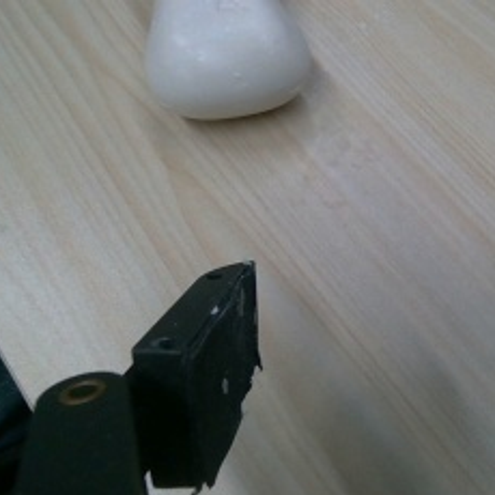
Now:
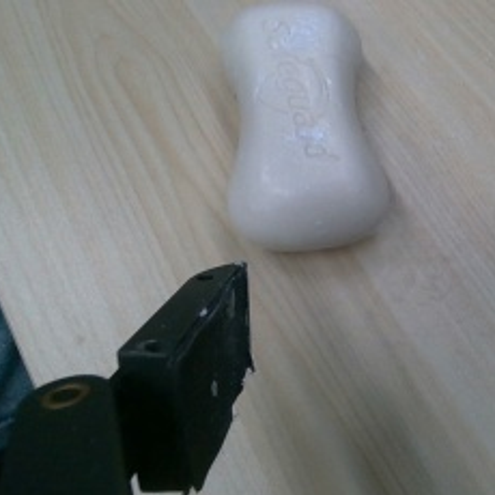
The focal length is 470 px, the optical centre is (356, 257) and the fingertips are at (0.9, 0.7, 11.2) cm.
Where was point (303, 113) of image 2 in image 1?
out of view
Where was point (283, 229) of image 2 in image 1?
[199, 84]
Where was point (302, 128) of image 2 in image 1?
out of view
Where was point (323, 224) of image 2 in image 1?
[242, 76]
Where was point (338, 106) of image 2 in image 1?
out of view
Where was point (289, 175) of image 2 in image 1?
[200, 26]
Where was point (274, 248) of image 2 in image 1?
[194, 114]
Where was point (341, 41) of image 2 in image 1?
out of view
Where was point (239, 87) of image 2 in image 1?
out of view
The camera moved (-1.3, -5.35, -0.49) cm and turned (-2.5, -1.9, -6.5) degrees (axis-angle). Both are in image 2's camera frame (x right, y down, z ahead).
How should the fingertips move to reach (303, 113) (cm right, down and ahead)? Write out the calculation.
Match in image 1: out of view, so can't triangulate
Estimated depth ≈ 14.9 cm
Right of the camera = (x - centre x) · depth / focal length = (303 - 356) · 14.9 / 470 = -1.7 cm
Down from the camera = (y - centre y) · depth / focal length = (113 - 257) · 14.9 / 470 = -4.6 cm
Offset = (right, down, depth) - fingertips = (-1.7, -4.6, 14.9) - (0.9, 0.7, 11.2) = (-2.6, -5.3, 3.7) cm
Between the fingers? no
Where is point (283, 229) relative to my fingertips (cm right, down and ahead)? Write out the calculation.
Match in image 1: (199, 84)
Lens distortion: small
With the camera's turn undone = (199, 84) rotated by (2.5, 1.9, 6.5) degrees = (235, 46)
Shift in y = 46 - 229 = -183 px
Pixels from centre = 46 - 257 = -211 px
Depth = (focal length · move down - pixels from centre · move ahead) / shift = (470 · (-5.35) - (-211) · (-0.49)) / (-183) = (-2514.5 - 103.39) / (-183) = -2617.89 / (-183) = 14.3 cm
Right of the camera = (x - centre x) · depth / focal length = (283 - 356) · 14.3 / 470 = -2.2 cm
Down from the camera = (y - centre y) · depth / focal length = (229 - 257) · 14.3 / 470 = -0.9 cm
Offset = (right, down, depth) - fingertips = (-2.2, -0.9, 14.3) - (0.9, 0.7, 11.2) = (-3.1, -1.6, 3.1) cm
Between the fingers? no
